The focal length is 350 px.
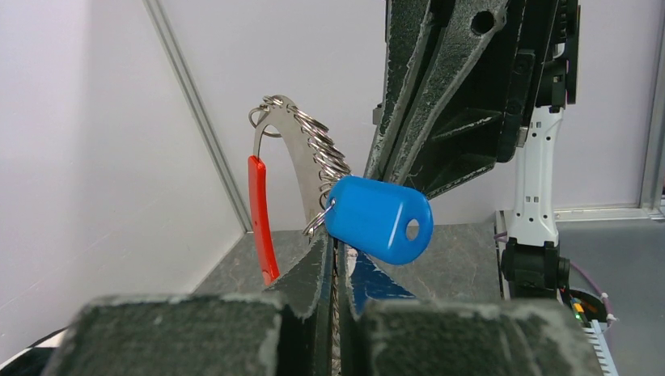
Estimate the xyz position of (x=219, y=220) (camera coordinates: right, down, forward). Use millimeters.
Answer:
(-327, 94, 1023)

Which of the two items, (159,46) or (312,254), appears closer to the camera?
(312,254)

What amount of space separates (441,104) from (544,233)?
45.2 centimetres

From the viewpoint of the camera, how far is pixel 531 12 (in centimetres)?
13.8

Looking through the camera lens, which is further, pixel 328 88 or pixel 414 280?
pixel 328 88

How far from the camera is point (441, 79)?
123mm

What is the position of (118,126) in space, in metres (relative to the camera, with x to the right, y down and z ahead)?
(-0.463, -0.133, 0.763)

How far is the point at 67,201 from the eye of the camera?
0.666 meters

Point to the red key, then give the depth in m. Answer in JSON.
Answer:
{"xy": [260, 218], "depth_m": 0.209}

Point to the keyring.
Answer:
(315, 145)

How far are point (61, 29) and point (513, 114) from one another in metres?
0.836

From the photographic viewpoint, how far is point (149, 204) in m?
0.820

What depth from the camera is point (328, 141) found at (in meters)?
0.151

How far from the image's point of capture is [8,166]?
0.591m

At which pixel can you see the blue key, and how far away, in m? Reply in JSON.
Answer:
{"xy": [381, 221], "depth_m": 0.115}

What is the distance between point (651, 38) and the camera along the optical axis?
0.592 metres

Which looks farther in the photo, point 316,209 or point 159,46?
point 159,46

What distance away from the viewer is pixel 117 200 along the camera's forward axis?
0.754 metres

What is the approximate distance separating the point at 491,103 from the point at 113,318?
15.4 centimetres

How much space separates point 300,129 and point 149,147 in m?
0.794
